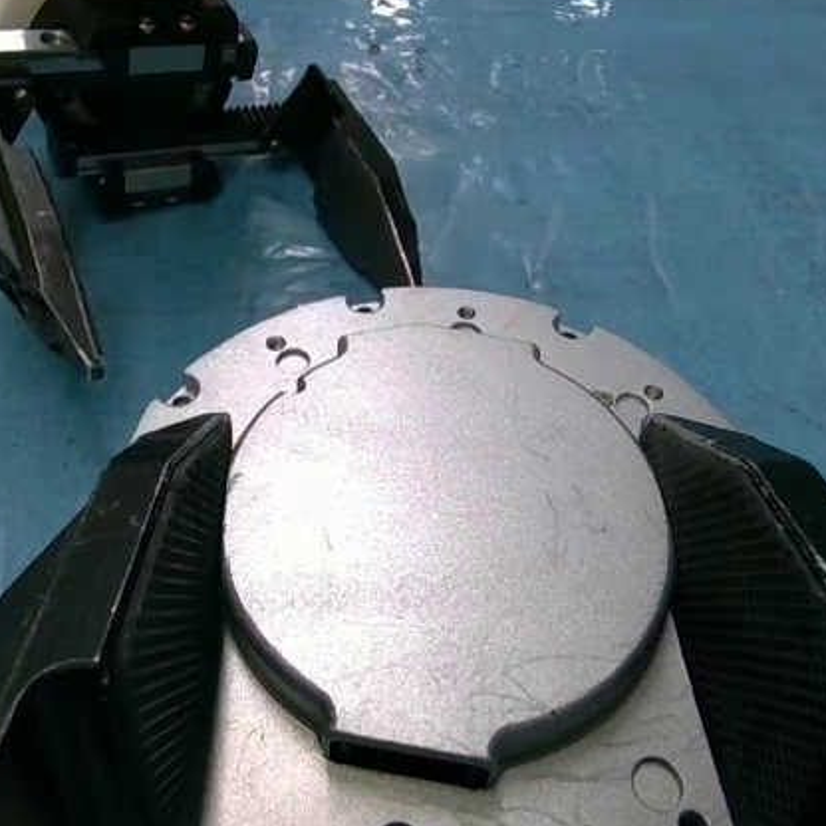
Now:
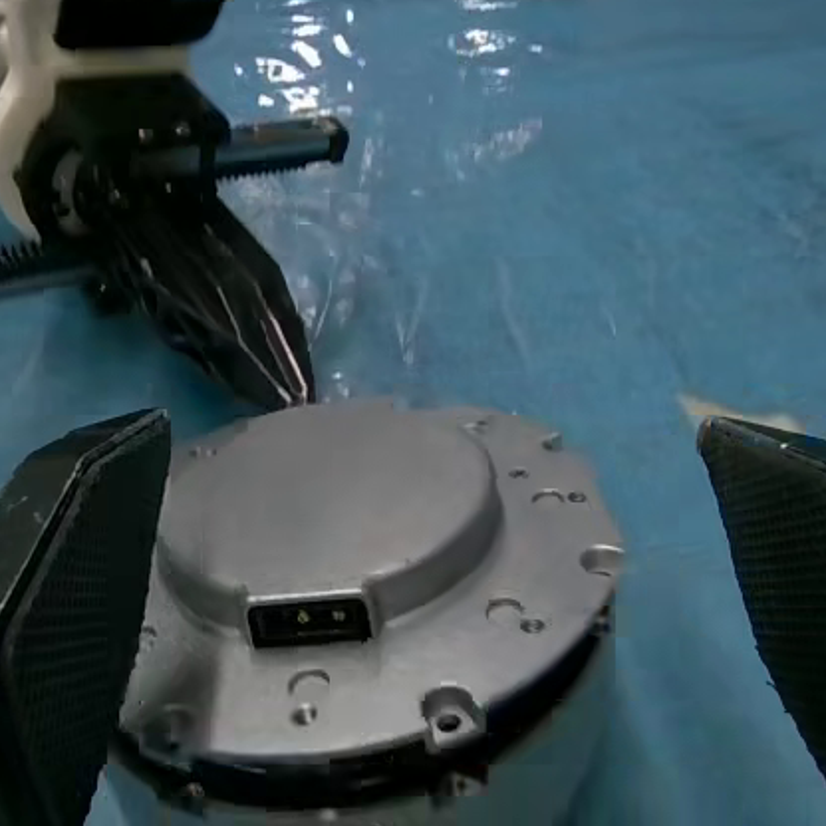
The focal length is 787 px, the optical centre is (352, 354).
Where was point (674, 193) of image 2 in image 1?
out of view
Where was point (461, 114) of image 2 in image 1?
[601, 38]
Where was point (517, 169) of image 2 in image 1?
[663, 101]
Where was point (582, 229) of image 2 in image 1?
[739, 171]
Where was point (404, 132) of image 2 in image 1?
[536, 50]
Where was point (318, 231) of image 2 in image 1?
[440, 144]
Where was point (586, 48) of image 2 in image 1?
out of view
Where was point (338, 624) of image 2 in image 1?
moved
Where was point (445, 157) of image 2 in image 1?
[582, 81]
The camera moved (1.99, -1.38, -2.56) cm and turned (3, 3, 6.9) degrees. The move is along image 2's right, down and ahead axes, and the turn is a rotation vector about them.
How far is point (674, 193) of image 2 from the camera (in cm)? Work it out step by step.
Same point in image 1: out of view, so can't triangulate
Depth by eye ≈ 29.5 cm
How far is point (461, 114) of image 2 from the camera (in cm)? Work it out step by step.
Same point in image 1: (601, 38)
Lens distortion: small
With the camera's turn undone = (601, 38) rotated by (-3, -3, -6.9) degrees = (516, 65)
Disparity in x = 516 − 461 = 55 px
Pixels from centre = 516 − 352 = 164 px
Depth = (focal length × move right − pixels from centre × move ahead) / disparity = (787 × 1.99 − 164 × (-2.56)) / 55 = (1566.13 − (-419.84)) / 55 = 1985.97 / 55 = 36.1 cm
